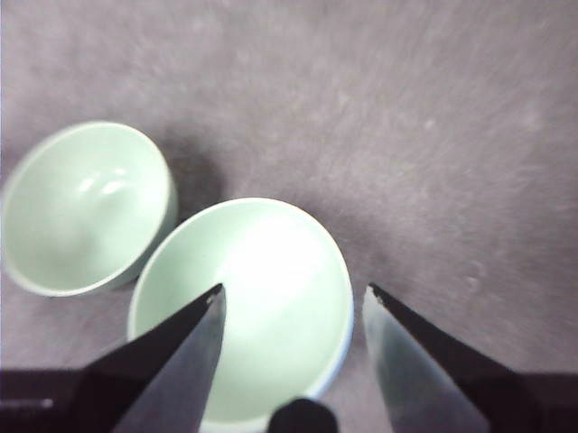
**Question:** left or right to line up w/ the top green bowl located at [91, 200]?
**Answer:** Left, no doubt.

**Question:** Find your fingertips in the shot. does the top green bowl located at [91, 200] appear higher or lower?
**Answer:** The top green bowl located at [91, 200] is higher in the shot.

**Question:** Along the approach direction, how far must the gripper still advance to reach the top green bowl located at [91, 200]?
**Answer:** 21.3 centimeters forward.

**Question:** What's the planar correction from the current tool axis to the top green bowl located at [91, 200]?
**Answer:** The gripper should go 17.3 centimeters left and 4.2 centimeters down.

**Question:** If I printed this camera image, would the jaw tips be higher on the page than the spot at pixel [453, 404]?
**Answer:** Yes.

